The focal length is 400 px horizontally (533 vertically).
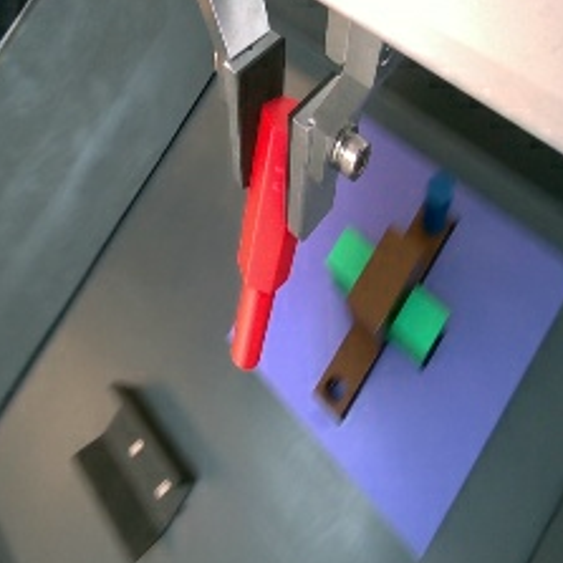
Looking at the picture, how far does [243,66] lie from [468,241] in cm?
32.0

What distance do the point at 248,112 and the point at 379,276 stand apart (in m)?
0.204

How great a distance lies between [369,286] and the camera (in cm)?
31.1

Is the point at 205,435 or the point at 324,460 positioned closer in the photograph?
the point at 324,460

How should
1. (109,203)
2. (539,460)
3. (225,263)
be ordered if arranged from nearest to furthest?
(539,460), (225,263), (109,203)

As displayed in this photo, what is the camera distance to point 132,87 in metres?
0.520

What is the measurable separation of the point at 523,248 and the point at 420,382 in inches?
5.15

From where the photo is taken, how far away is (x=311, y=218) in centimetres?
13.9

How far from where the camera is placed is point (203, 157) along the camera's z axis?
0.536 metres

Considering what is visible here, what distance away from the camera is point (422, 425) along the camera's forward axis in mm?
354

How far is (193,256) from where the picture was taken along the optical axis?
1.664ft

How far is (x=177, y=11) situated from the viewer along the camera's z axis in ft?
1.728

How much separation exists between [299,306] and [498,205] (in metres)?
0.234

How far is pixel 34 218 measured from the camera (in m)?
0.501

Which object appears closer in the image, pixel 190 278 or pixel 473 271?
pixel 473 271

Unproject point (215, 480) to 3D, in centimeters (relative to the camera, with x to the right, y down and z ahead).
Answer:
(-7.4, 16.7, 44.0)

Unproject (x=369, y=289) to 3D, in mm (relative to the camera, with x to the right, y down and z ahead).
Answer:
(68, 4, 310)
